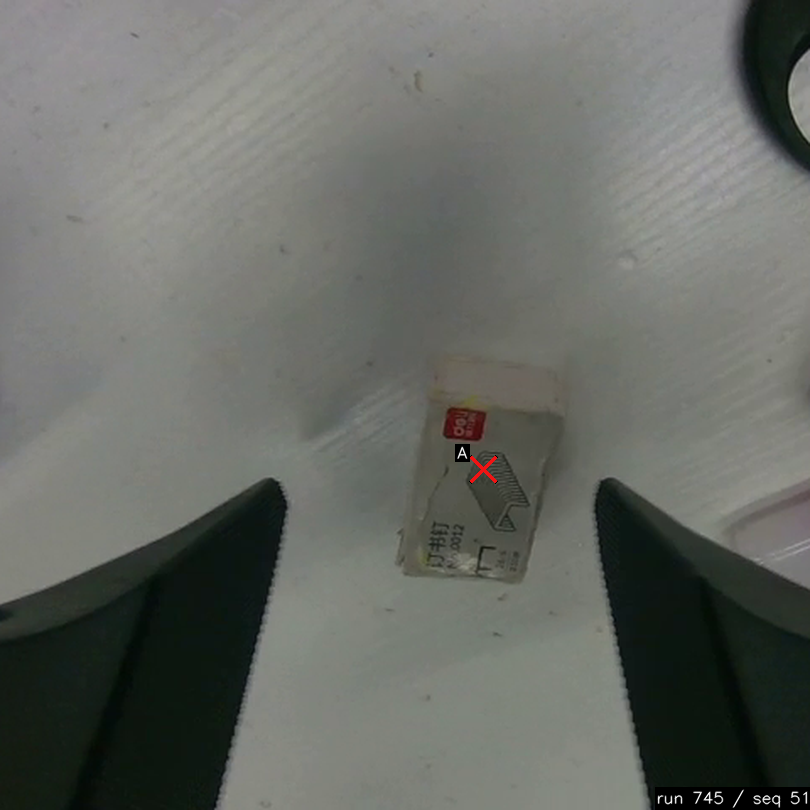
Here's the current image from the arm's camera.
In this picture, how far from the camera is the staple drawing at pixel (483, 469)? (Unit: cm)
It's 14.9 cm away.
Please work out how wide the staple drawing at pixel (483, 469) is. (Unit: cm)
I'd estimate 1.0 cm.
